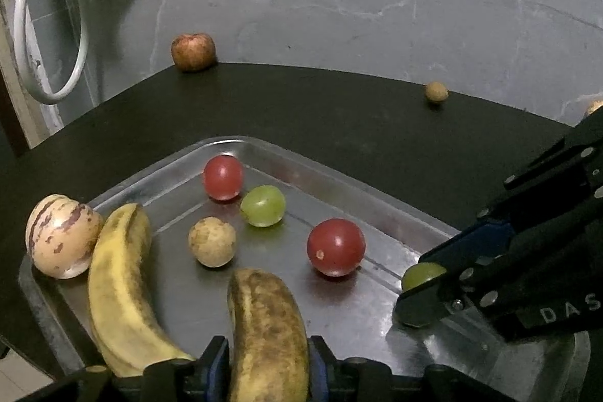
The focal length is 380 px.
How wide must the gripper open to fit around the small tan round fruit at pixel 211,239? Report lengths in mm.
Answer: Approximately 26 mm.
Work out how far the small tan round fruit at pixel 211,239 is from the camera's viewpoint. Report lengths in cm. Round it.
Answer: Approximately 20 cm.
